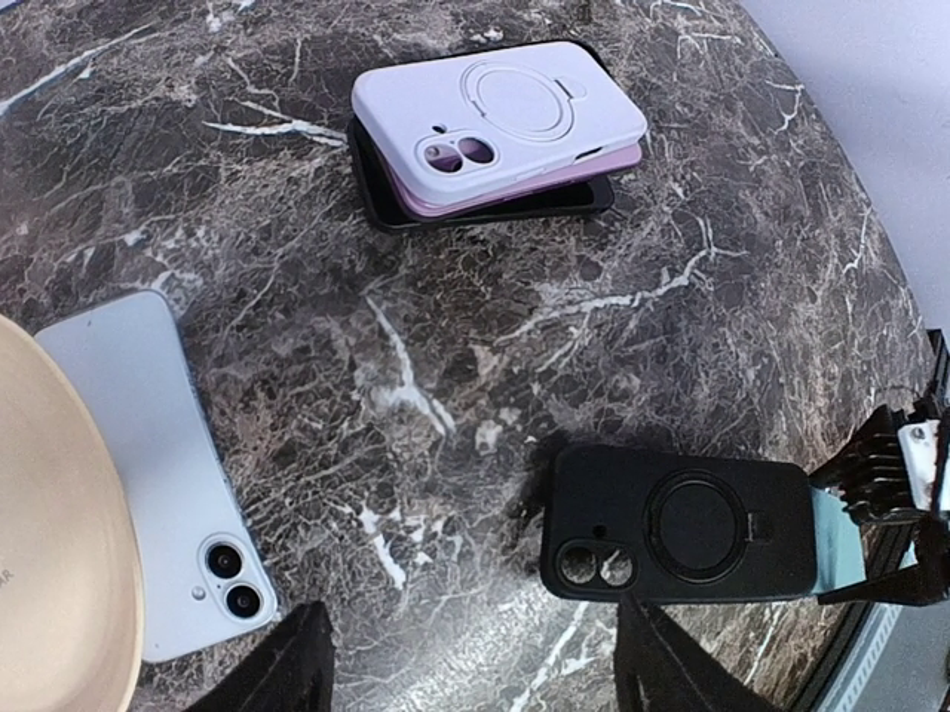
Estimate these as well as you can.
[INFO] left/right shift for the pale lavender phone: 8.0 centimetres right
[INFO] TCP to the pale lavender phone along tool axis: 20.8 centimetres
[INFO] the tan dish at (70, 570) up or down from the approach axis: down
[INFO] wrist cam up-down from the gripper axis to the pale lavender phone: 8.3 centimetres up
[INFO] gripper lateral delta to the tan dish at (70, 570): 15.8 centimetres left
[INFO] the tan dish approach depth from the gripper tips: 3.8 centimetres
